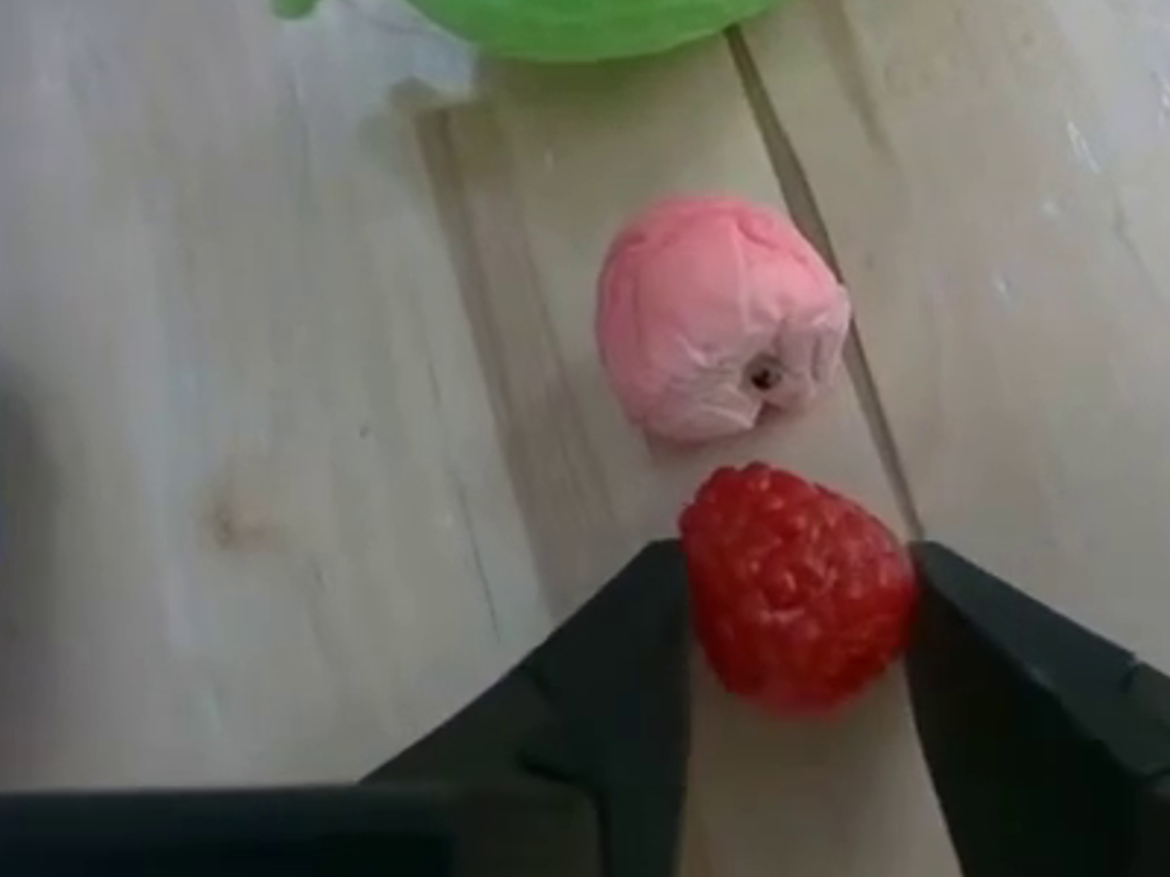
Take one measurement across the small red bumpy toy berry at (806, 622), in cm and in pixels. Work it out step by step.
Physical size ≈ 2.5 cm
Edges: (786, 472), (819, 712)
Size in the image = sqrt((819 - 786)^2 + (712 - 472)^2) = 242 px
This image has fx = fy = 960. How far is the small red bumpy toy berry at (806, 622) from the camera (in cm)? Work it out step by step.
Distance = focal length * physical size / size in the image = 960 * 2.5 / 242 = 9.9 cm
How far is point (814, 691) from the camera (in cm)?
9.6
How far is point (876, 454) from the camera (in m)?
0.117
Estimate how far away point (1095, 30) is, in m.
0.130
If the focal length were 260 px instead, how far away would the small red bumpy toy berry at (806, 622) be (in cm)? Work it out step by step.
Distance = focal length * physical size / size in the image = 260 * 2.5 / 242 = 2.7 cm
